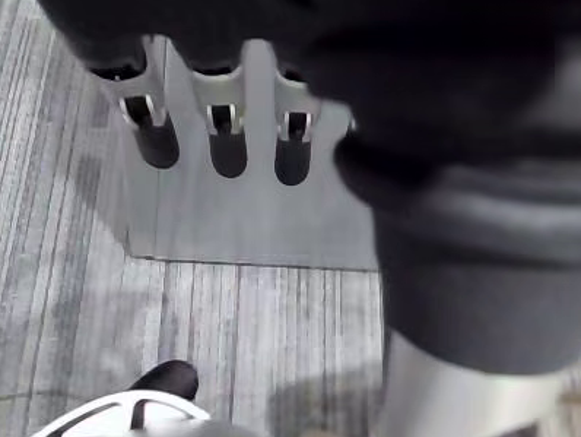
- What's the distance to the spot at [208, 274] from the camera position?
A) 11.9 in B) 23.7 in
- B
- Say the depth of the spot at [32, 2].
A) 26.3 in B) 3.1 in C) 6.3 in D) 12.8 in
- A
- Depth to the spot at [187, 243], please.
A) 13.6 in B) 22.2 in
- B
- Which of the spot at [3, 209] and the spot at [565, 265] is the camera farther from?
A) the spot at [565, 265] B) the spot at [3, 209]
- B
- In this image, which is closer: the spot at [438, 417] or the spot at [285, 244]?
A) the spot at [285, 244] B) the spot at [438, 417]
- B
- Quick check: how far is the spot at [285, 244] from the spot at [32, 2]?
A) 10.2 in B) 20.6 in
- B
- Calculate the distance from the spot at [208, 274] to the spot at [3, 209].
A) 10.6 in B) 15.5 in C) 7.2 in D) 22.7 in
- A
